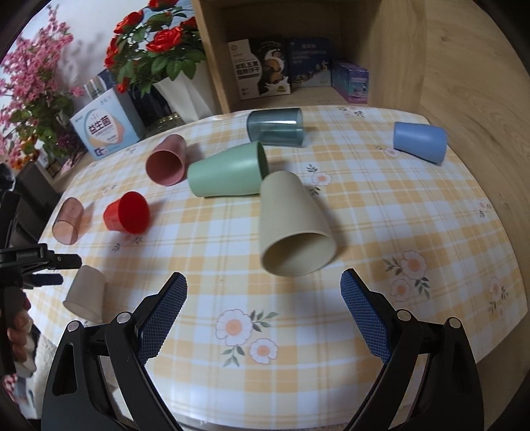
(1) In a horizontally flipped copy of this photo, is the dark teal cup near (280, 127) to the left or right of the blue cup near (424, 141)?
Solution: right
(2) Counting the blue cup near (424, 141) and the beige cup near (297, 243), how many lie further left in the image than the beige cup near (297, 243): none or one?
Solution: none
